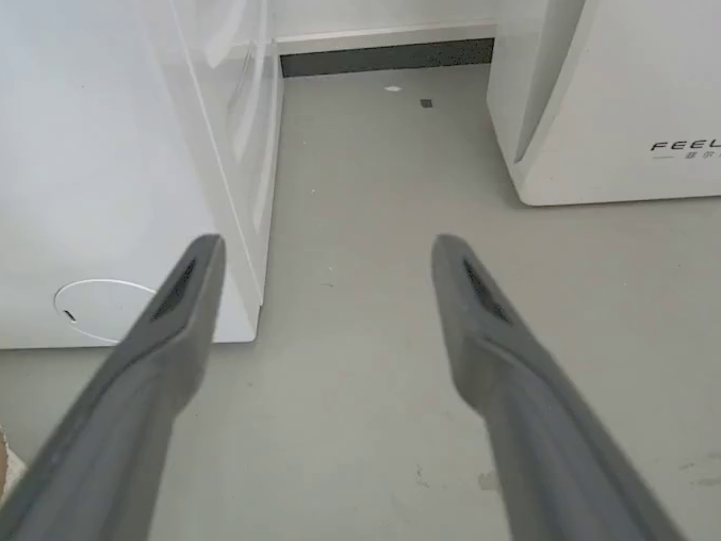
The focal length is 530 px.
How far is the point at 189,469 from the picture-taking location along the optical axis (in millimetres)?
472

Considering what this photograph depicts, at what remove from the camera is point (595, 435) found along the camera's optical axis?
0.074m

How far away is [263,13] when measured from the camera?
655 millimetres

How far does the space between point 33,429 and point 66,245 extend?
21.9cm

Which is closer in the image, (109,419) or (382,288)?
(109,419)

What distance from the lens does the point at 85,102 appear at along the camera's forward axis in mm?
283

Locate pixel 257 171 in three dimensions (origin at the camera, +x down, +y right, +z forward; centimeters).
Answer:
(-10.5, -11.2, 54.8)

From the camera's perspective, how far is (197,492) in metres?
0.460

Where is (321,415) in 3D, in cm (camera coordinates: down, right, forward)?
(13.6, -3.9, 50.2)

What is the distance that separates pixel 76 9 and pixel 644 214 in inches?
24.73

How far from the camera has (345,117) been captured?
783mm

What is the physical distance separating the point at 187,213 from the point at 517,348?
318 mm

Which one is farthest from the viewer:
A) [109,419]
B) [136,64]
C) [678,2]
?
[678,2]

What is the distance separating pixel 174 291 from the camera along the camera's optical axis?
9.4cm

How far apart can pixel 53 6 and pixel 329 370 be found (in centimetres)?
39.2

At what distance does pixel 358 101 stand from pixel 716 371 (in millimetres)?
569

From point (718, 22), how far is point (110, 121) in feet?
1.596

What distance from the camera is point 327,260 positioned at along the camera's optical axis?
0.615 metres

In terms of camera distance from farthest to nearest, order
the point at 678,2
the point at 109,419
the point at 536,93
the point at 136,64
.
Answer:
the point at 536,93 → the point at 678,2 → the point at 136,64 → the point at 109,419

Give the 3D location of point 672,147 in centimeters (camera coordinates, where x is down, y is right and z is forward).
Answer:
(-12.9, 32.6, 56.1)

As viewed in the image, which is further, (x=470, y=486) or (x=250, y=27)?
(x=250, y=27)

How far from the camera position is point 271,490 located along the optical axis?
0.462 meters

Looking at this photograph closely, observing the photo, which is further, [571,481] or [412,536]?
[412,536]
